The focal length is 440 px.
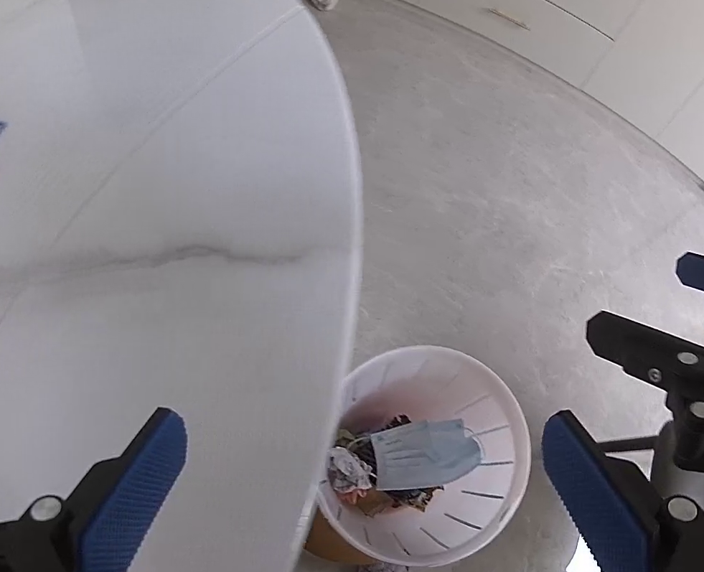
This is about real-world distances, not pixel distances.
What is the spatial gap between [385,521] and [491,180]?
1074 mm

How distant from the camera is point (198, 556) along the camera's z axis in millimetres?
196

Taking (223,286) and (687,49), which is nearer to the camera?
(223,286)

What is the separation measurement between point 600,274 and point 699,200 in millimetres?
874

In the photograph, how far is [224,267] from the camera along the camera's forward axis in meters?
0.27

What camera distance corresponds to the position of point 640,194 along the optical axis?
1420mm

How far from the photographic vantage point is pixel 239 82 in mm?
332

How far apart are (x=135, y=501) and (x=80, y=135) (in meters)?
0.32

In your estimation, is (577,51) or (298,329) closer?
(298,329)

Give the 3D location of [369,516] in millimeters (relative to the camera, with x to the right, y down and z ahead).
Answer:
(24, 339, 590)

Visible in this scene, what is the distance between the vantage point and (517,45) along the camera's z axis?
155.4 centimetres

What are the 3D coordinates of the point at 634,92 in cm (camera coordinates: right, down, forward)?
(114.7, -80.5, 141.3)

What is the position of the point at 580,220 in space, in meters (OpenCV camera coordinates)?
(0.747, -0.219, 1.307)

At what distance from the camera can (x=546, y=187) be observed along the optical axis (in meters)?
1.34

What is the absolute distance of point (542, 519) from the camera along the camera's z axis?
0.92 meters

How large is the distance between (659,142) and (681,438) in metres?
2.01

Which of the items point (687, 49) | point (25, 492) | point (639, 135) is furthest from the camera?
point (639, 135)

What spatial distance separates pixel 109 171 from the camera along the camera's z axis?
282 mm

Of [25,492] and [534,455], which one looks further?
[534,455]

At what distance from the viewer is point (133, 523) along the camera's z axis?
7.6 cm

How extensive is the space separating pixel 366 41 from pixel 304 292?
5.134 ft

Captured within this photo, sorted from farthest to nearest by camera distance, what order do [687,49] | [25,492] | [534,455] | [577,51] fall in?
[577,51]
[687,49]
[534,455]
[25,492]

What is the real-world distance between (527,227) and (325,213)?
1.12 meters
